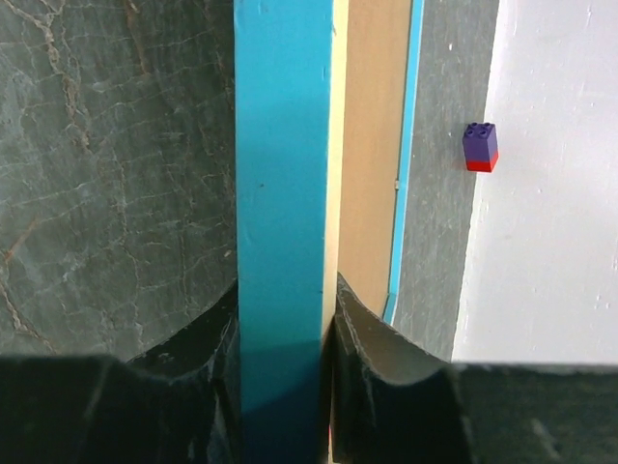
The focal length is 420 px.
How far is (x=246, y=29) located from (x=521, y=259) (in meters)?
0.648

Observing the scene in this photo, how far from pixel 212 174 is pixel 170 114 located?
0.043m

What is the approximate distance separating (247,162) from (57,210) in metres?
0.138

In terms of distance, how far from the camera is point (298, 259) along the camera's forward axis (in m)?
0.087

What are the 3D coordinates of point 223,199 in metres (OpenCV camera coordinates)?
(-0.052, -0.020, 0.252)

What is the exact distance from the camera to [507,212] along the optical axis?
0.632m

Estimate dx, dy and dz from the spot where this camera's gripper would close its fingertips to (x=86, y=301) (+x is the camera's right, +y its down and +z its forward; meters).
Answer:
(-0.100, 0.016, 0.047)

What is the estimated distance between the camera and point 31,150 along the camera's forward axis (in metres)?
0.167

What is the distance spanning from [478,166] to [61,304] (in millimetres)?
526

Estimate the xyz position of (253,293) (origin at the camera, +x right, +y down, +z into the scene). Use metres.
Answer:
(-0.012, 0.013, 0.089)

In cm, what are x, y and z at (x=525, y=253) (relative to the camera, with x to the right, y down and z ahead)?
(32.0, 3.2, 62.6)

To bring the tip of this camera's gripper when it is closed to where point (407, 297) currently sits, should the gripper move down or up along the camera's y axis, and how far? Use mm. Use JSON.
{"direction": "down", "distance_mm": 60}

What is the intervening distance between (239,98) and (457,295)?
63.8 cm

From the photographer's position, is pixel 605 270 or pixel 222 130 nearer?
pixel 222 130

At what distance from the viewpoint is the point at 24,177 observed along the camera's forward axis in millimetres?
166

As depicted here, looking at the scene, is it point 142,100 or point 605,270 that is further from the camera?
point 605,270

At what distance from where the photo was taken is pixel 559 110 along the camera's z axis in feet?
1.875

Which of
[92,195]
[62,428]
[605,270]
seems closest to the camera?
[62,428]

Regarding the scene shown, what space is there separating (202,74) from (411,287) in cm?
37.0

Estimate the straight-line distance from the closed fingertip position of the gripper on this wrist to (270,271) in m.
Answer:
0.062

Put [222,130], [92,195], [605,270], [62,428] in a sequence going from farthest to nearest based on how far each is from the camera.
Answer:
[605,270] → [222,130] → [92,195] → [62,428]

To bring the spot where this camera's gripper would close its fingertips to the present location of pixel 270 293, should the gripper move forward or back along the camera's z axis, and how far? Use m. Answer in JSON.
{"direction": "back", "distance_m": 0.060}

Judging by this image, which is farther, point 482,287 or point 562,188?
point 482,287

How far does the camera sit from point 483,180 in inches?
25.29

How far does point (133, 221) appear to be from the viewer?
20.8 cm

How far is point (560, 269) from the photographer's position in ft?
1.973

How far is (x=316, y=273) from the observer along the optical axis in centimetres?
8.8
